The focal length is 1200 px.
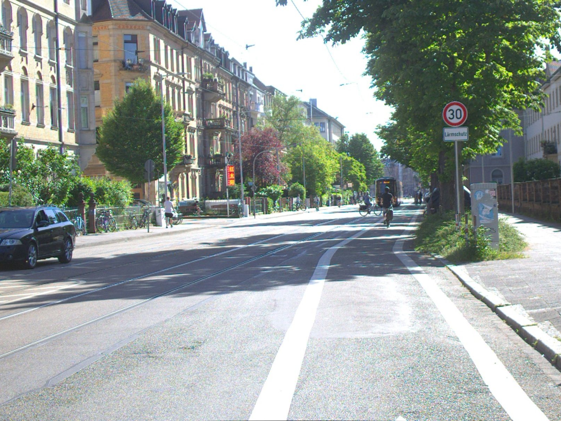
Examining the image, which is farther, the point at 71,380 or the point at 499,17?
the point at 499,17

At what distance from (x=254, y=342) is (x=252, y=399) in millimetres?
3506

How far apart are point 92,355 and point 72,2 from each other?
61456 millimetres

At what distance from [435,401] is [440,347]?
2976 millimetres

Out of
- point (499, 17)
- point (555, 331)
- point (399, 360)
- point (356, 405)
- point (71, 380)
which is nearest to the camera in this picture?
point (356, 405)

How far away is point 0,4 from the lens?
195ft

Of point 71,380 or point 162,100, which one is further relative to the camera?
point 162,100

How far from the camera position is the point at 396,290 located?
713 inches

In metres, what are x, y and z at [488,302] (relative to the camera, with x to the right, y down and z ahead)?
(2.92, 1.28, 16.86)

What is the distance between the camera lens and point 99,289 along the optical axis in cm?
2073

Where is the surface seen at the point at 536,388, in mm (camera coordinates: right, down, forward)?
(2083, 1437, 9756)

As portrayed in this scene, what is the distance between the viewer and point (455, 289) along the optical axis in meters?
18.8

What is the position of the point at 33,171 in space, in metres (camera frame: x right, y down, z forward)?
(-9.73, -1.55, 47.50)

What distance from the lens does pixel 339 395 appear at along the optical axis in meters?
9.20

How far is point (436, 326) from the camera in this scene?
45.1 ft

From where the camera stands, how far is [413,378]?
1010 cm

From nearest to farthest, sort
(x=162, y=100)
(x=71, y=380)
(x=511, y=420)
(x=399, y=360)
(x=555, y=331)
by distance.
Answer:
1. (x=511, y=420)
2. (x=71, y=380)
3. (x=399, y=360)
4. (x=555, y=331)
5. (x=162, y=100)

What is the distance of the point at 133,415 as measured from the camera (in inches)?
337

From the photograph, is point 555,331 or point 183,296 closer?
point 555,331

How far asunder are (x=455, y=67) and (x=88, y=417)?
22578 millimetres

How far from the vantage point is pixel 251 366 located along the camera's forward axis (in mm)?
10704

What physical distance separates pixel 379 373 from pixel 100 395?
2439 mm

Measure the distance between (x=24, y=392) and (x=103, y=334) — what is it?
12.9ft
